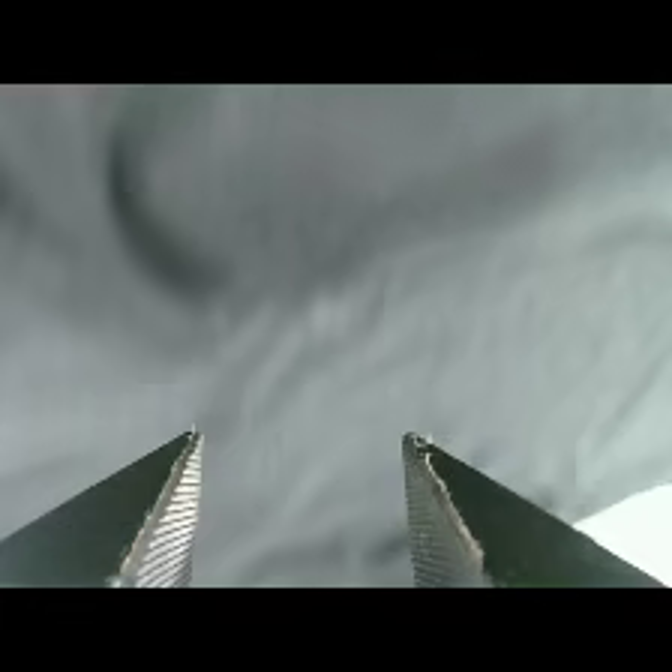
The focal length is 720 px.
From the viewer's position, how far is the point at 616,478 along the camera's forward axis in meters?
0.477

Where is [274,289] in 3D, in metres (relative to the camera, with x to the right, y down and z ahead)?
(-0.012, -0.018, 0.221)

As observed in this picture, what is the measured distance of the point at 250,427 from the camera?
25.7 cm

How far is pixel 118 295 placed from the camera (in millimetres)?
195

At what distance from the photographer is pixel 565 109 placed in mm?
232

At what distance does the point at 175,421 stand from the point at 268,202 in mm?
82

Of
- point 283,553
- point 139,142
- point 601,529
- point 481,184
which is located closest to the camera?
point 139,142

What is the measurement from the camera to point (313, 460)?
0.950 ft

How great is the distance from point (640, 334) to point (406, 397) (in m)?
0.147

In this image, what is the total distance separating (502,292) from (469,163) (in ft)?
0.226

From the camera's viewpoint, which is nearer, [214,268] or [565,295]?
[214,268]

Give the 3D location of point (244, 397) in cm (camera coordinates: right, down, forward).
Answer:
(-2.3, 1.7, 24.6)

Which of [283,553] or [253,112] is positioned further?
[283,553]

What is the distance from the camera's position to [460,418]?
1.070ft

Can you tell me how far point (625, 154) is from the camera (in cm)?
26.3

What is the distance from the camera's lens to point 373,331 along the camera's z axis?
0.257 meters

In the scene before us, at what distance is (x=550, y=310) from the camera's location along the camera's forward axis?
1.004 ft

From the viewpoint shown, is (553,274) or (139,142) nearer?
(139,142)

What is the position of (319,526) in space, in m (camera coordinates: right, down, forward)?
(0.003, 0.081, 0.324)

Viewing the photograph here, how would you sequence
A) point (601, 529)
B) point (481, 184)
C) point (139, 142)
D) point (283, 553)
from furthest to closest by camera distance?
point (601, 529), point (283, 553), point (481, 184), point (139, 142)

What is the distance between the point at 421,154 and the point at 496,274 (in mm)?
73

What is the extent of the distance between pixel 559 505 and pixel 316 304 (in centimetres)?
29.1

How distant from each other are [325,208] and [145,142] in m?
0.059
